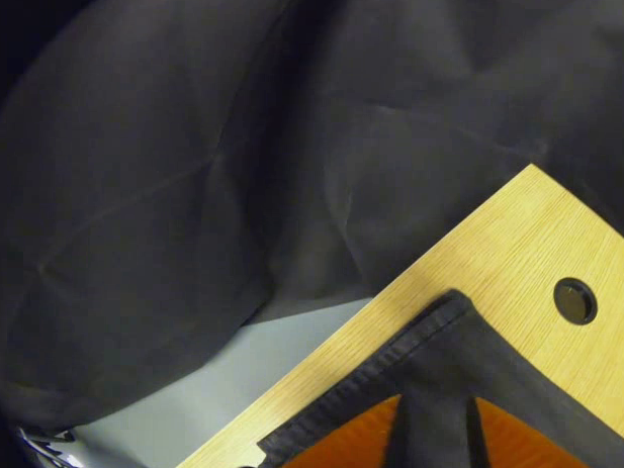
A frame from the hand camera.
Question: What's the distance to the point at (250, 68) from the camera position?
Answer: 39.9 cm

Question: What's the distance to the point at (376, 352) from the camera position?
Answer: 22.0 cm

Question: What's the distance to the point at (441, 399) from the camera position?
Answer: 19.3 cm

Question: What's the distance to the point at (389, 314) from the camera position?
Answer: 23.9 cm

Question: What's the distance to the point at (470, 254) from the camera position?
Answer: 26.6 cm

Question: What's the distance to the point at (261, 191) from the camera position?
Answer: 60.1 cm

